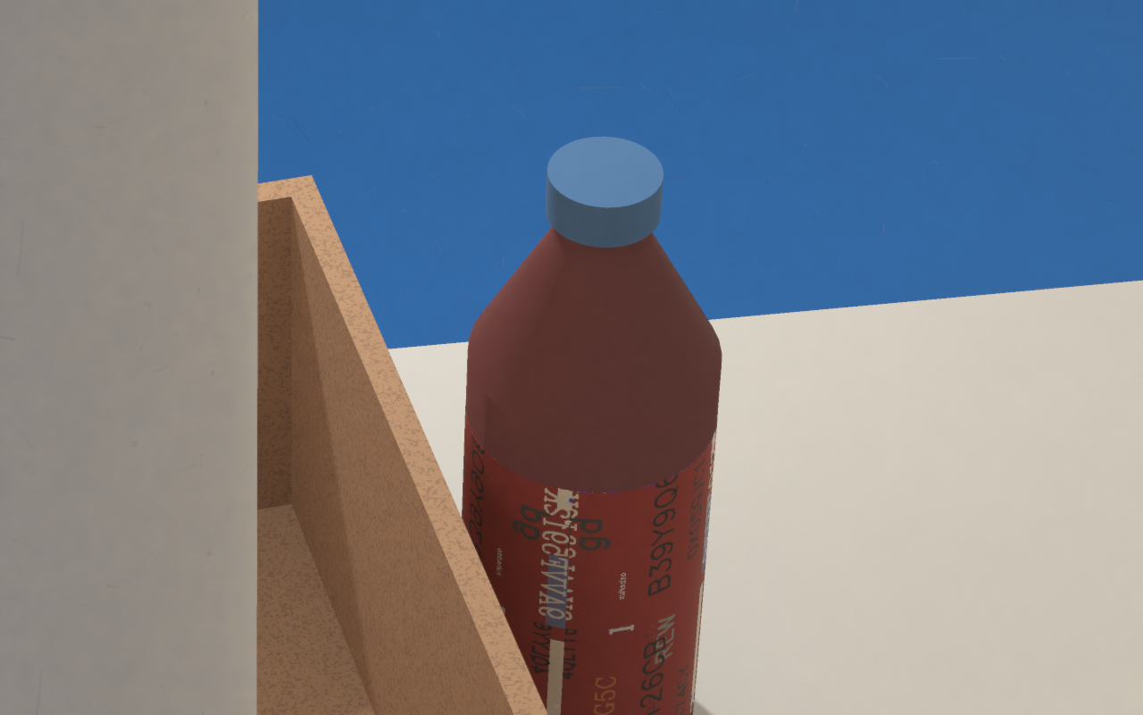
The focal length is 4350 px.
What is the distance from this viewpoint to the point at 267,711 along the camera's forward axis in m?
1.241

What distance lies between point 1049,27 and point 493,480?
4.960ft

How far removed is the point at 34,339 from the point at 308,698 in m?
0.700

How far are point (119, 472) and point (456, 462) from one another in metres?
0.758

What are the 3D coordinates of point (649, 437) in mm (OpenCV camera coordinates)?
(20, 21, 1136)

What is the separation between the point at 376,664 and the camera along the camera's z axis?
1.228 m

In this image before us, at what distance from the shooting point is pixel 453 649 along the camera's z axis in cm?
113.1

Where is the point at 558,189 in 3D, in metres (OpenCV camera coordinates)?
(-0.003, -0.043, 1.112)

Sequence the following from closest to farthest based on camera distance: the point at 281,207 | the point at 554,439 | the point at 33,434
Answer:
the point at 33,434 → the point at 554,439 → the point at 281,207

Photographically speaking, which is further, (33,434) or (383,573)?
(383,573)

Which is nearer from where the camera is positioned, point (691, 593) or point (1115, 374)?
point (691, 593)

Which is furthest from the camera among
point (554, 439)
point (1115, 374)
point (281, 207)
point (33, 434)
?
point (1115, 374)

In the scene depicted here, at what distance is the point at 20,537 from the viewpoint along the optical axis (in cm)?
57.3

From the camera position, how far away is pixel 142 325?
1.839 ft

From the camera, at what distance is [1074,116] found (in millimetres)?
2551

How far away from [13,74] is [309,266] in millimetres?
700

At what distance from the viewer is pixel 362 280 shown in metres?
2.407

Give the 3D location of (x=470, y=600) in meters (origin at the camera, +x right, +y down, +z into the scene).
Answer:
(-0.026, 0.062, 1.109)

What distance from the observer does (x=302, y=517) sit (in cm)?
129.7

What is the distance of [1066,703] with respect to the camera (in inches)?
49.64

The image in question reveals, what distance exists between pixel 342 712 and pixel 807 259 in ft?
4.008

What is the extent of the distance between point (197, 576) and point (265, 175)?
74.25 inches

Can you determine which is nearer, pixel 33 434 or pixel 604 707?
pixel 33 434
